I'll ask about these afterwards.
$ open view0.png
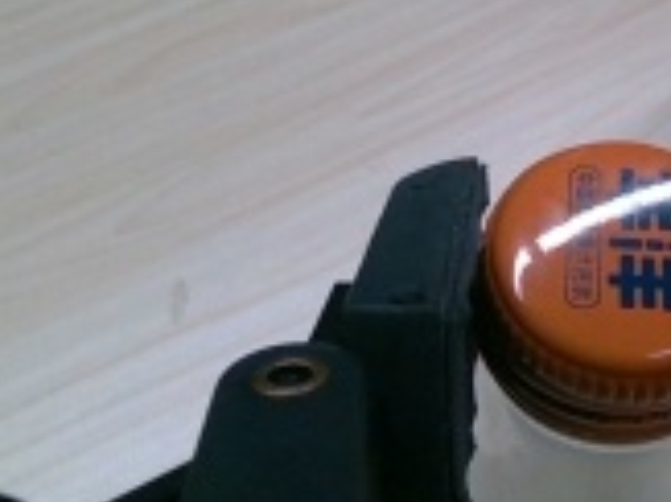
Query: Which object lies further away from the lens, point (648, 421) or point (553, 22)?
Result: Point (553, 22)
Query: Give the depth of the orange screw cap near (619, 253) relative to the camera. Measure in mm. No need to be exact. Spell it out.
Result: Eighty-six millimetres
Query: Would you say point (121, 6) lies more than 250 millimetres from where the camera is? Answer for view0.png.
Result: Yes
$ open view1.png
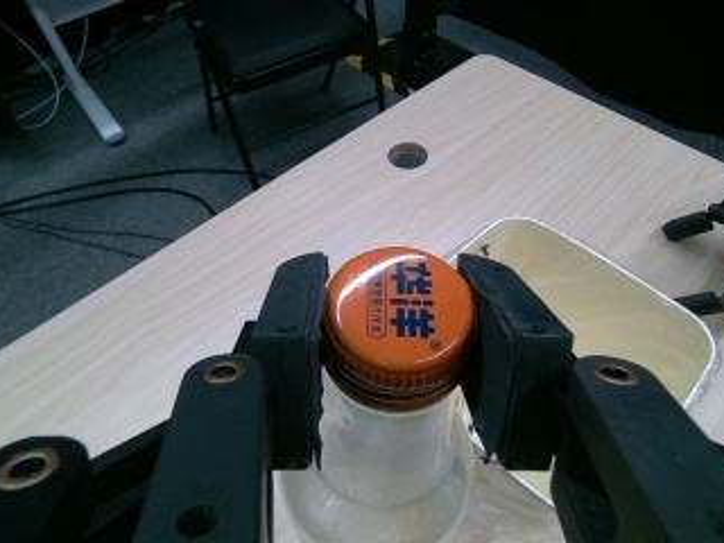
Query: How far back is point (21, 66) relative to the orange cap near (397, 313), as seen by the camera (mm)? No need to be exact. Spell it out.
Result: One thousand eight hundred sixty-eight millimetres
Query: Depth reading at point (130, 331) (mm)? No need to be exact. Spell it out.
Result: Four hundred eighty-five millimetres
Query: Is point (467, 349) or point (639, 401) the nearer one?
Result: Point (639, 401)
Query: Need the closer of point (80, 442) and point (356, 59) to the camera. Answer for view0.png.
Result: Point (80, 442)
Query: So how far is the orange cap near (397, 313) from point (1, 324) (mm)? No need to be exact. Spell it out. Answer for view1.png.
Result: One thousand five hundred twenty millimetres
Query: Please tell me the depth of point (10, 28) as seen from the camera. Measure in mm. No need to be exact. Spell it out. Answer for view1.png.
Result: One thousand eight hundred thirty-one millimetres
